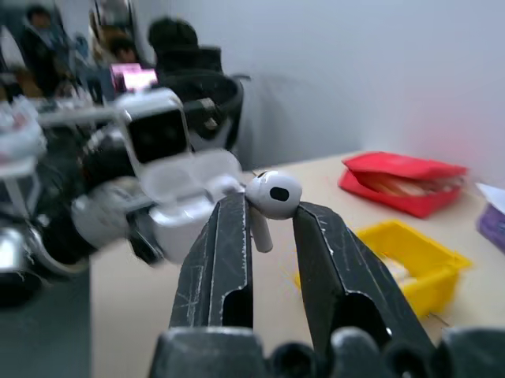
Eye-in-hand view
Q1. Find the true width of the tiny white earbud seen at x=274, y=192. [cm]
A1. Roughly 1.6 centimeters.

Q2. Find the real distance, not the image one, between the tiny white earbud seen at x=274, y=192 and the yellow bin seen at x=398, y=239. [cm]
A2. Roughly 39.6 centimeters.

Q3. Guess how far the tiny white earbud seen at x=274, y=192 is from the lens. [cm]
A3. Roughly 9.7 centimeters.

